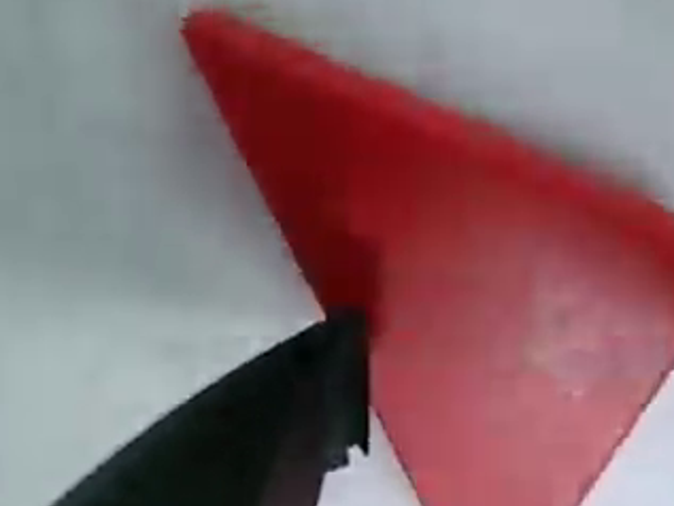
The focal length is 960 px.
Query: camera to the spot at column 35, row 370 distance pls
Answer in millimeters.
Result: 138
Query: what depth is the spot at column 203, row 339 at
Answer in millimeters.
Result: 132
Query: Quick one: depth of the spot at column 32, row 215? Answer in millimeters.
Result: 126
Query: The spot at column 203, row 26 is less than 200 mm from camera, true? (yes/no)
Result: Yes
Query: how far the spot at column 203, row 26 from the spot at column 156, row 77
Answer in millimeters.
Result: 9
